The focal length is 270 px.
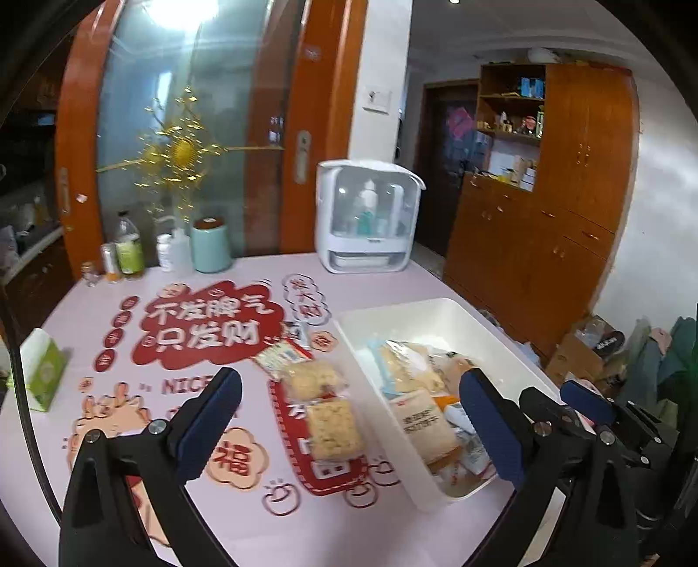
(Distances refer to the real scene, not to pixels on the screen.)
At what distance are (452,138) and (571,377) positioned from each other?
9.008ft

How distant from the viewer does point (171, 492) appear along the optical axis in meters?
0.041

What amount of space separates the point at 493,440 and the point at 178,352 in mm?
490

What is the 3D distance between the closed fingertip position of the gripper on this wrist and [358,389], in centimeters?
24.5

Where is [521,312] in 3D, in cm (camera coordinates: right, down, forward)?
(128.8, 11.8, 167.7)

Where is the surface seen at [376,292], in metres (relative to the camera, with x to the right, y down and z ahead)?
(0.073, -0.010, 0.675)

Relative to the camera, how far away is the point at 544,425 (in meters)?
0.063

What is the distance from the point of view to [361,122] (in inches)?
27.08

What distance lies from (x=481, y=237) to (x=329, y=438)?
2118 millimetres

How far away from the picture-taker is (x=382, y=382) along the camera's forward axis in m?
0.409

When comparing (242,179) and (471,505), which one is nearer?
(471,505)

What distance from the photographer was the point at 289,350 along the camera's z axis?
0.435 meters

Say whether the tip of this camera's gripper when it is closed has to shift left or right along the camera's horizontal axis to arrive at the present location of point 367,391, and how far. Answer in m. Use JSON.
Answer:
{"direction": "right", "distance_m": 0.026}

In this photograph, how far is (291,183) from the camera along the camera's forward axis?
73.6 cm

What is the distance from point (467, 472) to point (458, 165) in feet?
10.223

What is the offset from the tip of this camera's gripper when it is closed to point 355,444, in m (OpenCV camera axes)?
(0.010, 0.142, 0.156)

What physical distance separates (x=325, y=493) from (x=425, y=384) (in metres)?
0.213

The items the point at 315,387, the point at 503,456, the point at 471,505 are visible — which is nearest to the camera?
the point at 503,456

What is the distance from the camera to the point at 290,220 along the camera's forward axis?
79.5cm

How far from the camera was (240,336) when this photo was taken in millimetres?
474

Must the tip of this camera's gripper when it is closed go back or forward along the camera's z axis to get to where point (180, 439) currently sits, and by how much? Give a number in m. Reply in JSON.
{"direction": "back", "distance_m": 0.070}

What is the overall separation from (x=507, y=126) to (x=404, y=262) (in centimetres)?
186.1

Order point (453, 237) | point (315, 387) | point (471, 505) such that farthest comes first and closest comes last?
point (453, 237) > point (315, 387) > point (471, 505)

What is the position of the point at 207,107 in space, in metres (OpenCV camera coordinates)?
(-0.391, -0.526, 0.535)

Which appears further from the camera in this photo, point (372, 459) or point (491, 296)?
point (491, 296)

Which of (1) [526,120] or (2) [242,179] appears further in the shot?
(1) [526,120]

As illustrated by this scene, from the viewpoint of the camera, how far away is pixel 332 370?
39.4cm
